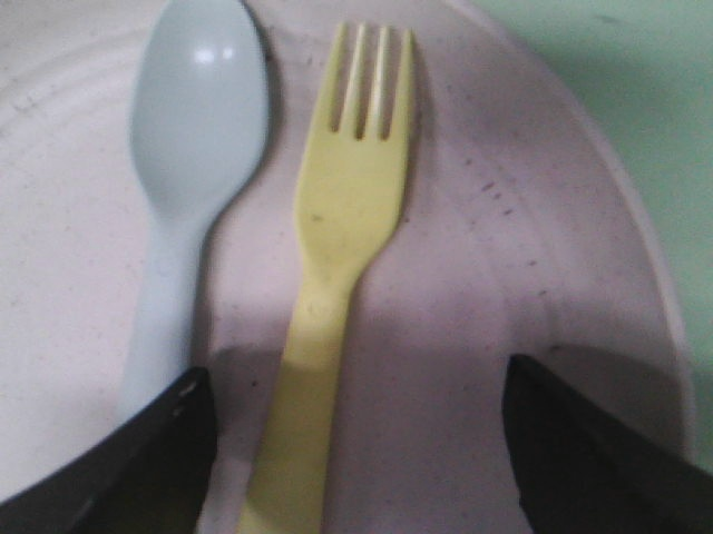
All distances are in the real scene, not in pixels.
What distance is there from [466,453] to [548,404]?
0.142 feet

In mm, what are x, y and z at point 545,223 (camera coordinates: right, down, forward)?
(44, -7, 127)

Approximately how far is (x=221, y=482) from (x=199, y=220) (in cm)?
6.1

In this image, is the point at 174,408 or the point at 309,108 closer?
the point at 174,408

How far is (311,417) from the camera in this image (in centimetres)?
12.3

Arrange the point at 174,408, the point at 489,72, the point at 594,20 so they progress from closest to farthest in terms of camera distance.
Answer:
the point at 174,408 → the point at 489,72 → the point at 594,20

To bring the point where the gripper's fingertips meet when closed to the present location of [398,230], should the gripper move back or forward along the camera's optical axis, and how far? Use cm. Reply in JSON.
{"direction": "forward", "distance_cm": 1.9}

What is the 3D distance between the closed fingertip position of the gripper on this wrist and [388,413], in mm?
17

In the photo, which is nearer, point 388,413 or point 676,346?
point 676,346

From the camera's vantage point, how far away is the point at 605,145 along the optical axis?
112 mm

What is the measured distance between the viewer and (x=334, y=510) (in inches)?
5.12

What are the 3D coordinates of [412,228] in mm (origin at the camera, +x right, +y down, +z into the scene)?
(15, -6, 136)

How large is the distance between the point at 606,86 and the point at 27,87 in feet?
0.465

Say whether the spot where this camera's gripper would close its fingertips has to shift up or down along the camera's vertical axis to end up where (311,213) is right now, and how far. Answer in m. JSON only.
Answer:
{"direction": "up", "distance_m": 0.042}

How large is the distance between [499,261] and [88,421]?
0.105 m

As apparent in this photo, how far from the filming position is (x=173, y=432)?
0.090 m

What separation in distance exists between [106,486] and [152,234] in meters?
0.067

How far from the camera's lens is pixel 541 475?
0.316 feet

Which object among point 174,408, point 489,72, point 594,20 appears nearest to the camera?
point 174,408

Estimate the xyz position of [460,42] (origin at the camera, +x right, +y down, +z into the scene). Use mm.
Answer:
(23, -46, 119)

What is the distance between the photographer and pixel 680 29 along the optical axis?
14.0 cm

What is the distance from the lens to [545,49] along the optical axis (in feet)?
0.462

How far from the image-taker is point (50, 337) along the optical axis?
132 mm

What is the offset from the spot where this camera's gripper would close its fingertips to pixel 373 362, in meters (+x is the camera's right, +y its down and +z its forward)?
(0.002, -0.006, 0.016)

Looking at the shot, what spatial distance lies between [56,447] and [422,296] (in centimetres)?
9.3

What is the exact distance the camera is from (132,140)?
5.13 inches
